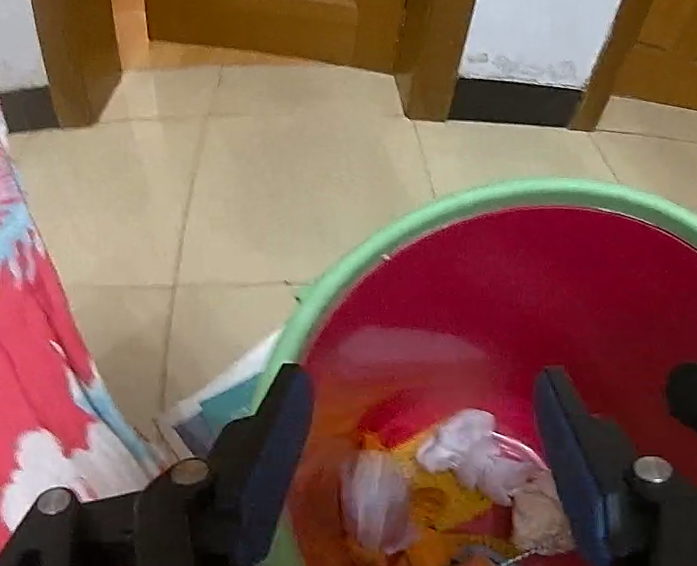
The Euclidean distance from the surface at (621, 319) to the surface at (538, 324) measures 0.051 m.
The nearer to the camera, of the surface at (397, 430) and the surface at (173, 210), is the surface at (397, 430).
The depth of the surface at (538, 324) is 0.281 m.
The image puts the surface at (381, 100) at a depth of 1.203 m.
When the surface at (621, 319) and the surface at (247, 64) are compared by distance to the camera, the closer is the surface at (621, 319).
The surface at (381, 100) lies at a distance from the surface at (247, 64) of about 0.403 m.
